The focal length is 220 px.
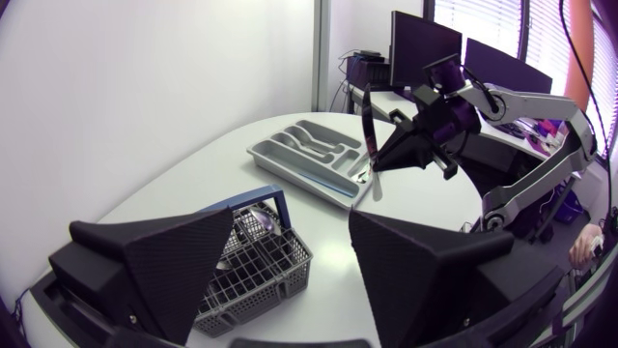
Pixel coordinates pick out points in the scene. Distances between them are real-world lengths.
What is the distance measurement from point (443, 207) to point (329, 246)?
35.1 centimetres

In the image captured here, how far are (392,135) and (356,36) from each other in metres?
1.973

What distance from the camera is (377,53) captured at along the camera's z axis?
4.178 ft

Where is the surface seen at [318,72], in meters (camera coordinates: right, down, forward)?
(0.084, -0.392, 0.949)

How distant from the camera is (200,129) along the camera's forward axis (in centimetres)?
76.3

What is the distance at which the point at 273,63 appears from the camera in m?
1.000

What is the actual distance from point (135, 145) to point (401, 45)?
1.327m

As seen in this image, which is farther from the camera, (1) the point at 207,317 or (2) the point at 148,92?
(2) the point at 148,92

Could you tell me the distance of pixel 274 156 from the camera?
0.710 meters

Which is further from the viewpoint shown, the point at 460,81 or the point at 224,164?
the point at 224,164

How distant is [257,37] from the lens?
85.1 centimetres

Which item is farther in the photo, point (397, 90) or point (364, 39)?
point (364, 39)

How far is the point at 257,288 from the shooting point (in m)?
0.248

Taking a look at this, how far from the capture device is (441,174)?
631 mm

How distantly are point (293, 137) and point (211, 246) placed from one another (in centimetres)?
65.3

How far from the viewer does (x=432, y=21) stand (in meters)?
0.981

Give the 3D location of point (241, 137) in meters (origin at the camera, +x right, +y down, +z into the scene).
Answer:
(-0.225, -0.077, 0.828)

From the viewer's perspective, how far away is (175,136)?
67.3 cm

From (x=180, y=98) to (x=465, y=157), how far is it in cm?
248.8

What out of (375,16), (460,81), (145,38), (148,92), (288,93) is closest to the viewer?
(460,81)

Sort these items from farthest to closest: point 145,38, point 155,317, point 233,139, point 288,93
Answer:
point 288,93 > point 233,139 > point 145,38 > point 155,317

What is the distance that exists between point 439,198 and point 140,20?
1.017 meters

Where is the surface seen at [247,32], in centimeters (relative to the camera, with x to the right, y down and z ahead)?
(-21.9, -52.5, 79.5)
